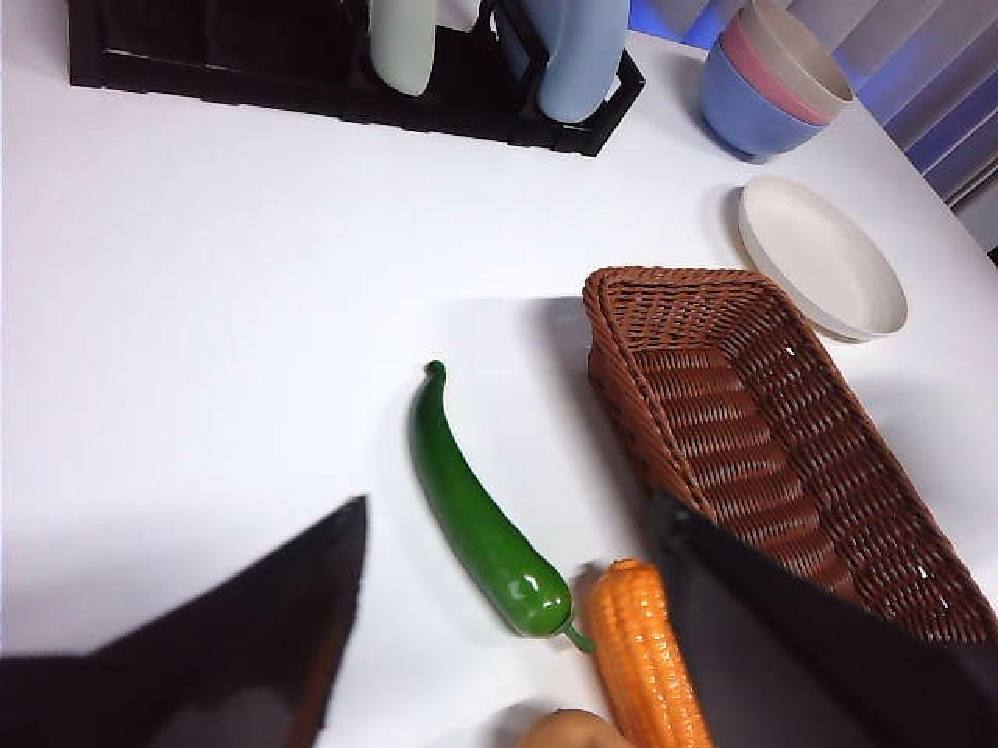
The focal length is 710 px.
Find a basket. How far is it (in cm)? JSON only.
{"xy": [764, 437], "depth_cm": 50.6}
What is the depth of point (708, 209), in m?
0.69
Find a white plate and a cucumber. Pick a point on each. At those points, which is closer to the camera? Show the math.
White plate: pixel (819, 273), depth ≈ 72.0 cm
Cucumber: pixel (476, 515), depth ≈ 34.9 cm
Compare the depths: 34.9 < 72.0
Closer: cucumber
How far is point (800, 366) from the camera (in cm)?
49.6
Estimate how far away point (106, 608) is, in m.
0.28
